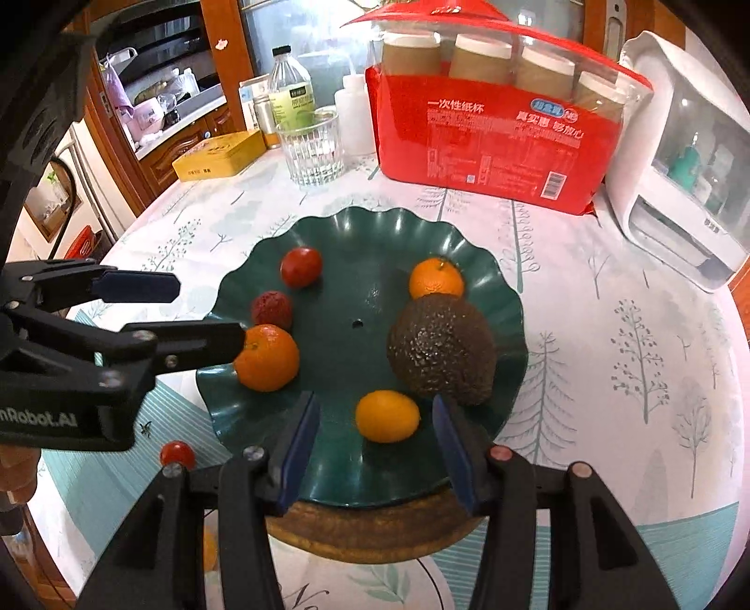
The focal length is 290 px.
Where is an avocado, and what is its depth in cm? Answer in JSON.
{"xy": [442, 349], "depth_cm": 14.5}
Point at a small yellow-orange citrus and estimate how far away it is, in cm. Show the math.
Pixel: (386, 416)
Edges: (355, 416), (420, 416)
Span in pixels = 420 - 355 = 65 px
Physical span ≈ 3.7 cm
Distance from the camera = focal length * physical span / span in pixels = 290 * 3.7 / 65 = 16.5 cm
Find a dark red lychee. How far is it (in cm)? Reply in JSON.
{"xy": [272, 308], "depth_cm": 19.8}
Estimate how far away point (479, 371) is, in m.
0.145
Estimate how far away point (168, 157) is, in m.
0.907
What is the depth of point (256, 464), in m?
0.070
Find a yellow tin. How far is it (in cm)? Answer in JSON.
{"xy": [220, 153], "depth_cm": 35.9}
